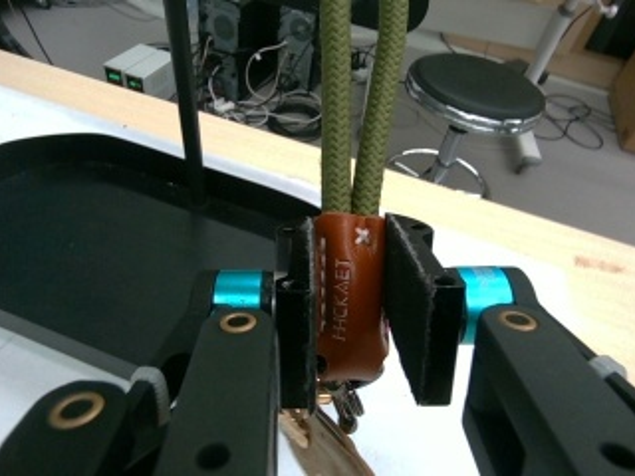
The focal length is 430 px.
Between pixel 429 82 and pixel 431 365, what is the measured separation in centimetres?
99.6

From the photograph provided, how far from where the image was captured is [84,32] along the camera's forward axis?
1784mm

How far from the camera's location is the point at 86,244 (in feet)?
0.950

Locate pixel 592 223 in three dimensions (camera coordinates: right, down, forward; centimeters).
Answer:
(90.9, -4.9, 144.7)

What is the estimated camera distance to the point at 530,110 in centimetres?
95.1

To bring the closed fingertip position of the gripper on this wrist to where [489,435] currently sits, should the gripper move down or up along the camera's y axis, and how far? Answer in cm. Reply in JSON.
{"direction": "down", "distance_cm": 2.5}

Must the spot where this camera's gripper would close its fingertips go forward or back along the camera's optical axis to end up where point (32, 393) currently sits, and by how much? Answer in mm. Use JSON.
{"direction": "forward", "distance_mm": 110}

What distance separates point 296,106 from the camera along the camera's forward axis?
65.01 inches

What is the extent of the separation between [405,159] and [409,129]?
233 mm

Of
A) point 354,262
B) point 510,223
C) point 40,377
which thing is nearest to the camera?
point 354,262

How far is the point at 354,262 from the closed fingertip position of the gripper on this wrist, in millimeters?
15

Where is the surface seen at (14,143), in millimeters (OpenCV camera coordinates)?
(-219, -68, 304)

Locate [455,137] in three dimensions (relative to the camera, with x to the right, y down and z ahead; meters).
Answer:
(0.345, -0.251, 1.090)

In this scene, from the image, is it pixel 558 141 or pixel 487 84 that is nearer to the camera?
pixel 487 84

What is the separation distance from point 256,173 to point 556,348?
1.136 feet

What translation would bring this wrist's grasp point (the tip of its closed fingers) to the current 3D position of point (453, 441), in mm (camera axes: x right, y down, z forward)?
(69, 106, 127)

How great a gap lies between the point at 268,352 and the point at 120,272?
0.818 feet

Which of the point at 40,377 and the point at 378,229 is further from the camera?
the point at 40,377

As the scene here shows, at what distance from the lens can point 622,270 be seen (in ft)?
1.239

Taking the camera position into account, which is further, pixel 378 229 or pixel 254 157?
pixel 254 157

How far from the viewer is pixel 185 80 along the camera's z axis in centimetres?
24.4

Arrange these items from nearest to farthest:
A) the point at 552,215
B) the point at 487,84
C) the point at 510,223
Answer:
the point at 510,223 < the point at 487,84 < the point at 552,215

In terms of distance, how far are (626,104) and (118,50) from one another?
2.172 meters

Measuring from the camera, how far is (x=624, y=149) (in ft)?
5.892

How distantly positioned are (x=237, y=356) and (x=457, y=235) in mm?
323

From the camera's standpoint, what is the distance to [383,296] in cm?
10.5

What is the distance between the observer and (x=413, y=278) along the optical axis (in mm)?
83
